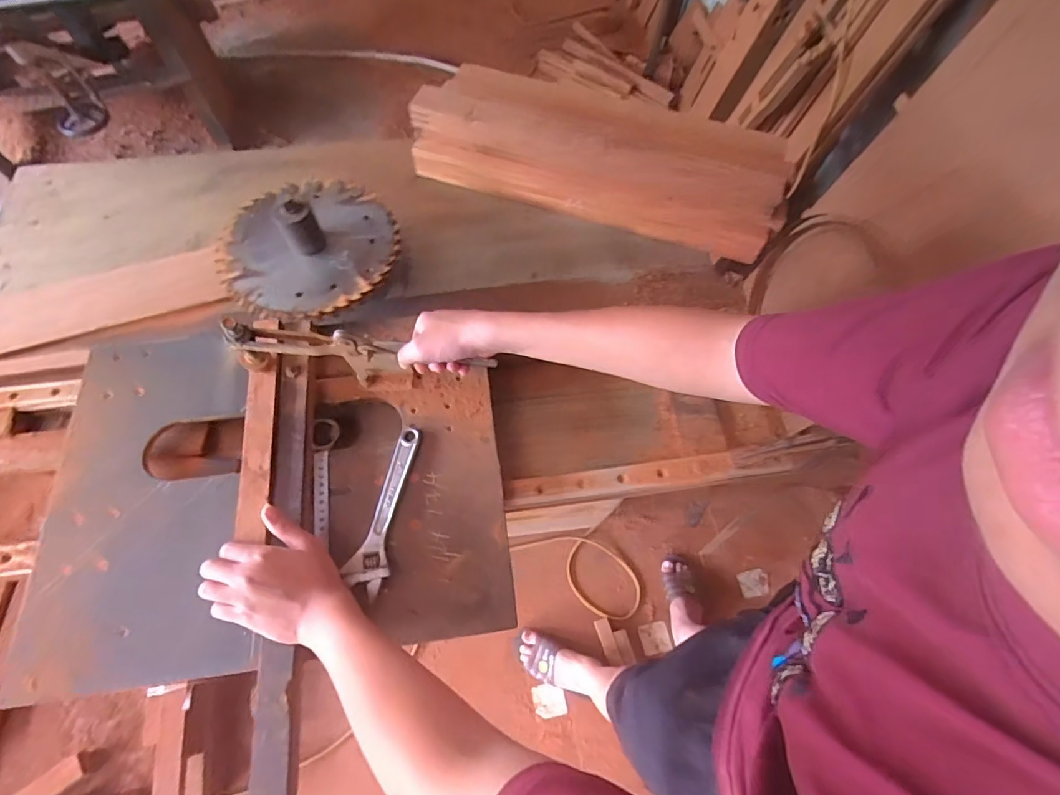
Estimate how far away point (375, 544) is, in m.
0.541
